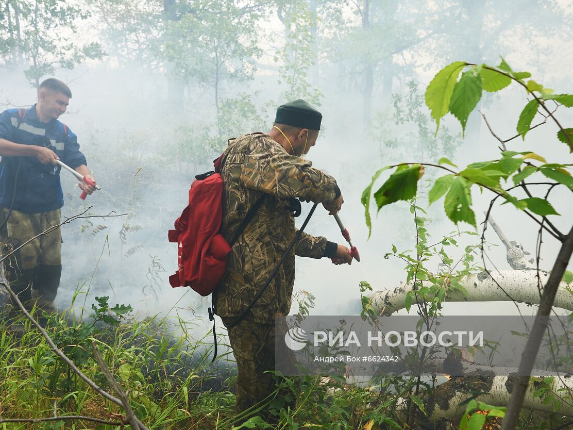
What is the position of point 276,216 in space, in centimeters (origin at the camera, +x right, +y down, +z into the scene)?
(-5, 1, 218)

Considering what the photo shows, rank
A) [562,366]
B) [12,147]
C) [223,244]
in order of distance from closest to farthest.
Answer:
[223,244] → [562,366] → [12,147]

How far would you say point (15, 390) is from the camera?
2.18 meters

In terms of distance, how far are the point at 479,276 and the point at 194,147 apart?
15.4 feet

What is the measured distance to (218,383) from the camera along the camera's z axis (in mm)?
3194

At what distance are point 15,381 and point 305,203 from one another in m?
4.87

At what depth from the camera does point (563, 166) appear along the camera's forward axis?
0.79m

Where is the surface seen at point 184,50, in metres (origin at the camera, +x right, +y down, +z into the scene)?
(-1.46, -2.35, 6.03)

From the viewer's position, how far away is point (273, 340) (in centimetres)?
222

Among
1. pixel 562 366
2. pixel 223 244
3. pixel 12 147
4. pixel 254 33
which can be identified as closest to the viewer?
pixel 223 244

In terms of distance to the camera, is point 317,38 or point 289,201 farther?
point 317,38

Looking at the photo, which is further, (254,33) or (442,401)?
(254,33)

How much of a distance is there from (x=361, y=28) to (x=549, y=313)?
6.16m

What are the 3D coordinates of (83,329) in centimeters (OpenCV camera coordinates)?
(-99, 56, 204)

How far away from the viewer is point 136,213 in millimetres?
6022

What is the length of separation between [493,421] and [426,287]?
26.6 inches

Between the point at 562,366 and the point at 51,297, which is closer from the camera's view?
the point at 562,366

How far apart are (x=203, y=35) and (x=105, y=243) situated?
3.20 metres

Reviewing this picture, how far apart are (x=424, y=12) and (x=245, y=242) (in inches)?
208

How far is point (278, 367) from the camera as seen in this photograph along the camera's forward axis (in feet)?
7.38

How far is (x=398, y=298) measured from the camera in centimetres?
271

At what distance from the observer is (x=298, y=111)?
2.28m

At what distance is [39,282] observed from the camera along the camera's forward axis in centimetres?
406
